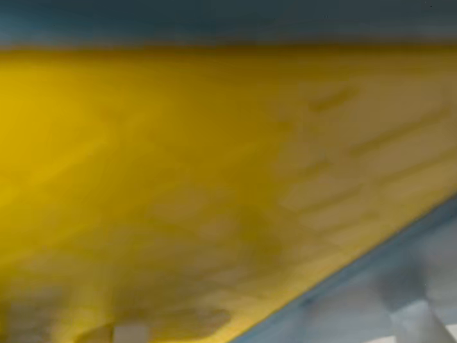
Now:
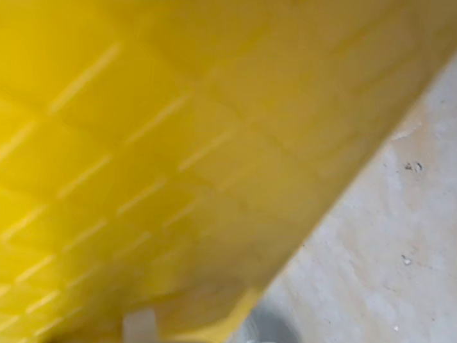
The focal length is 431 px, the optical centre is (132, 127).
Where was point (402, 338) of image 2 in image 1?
out of view
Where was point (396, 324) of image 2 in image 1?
out of view
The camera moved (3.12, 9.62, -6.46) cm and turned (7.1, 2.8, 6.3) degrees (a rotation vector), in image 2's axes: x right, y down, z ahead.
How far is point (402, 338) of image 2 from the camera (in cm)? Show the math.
Same point in image 1: out of view, so can't triangulate
Depth by eye: about 25.8 cm
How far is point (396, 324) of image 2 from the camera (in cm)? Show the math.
Same point in image 1: out of view, so can't triangulate
Depth by eye: about 26.3 cm
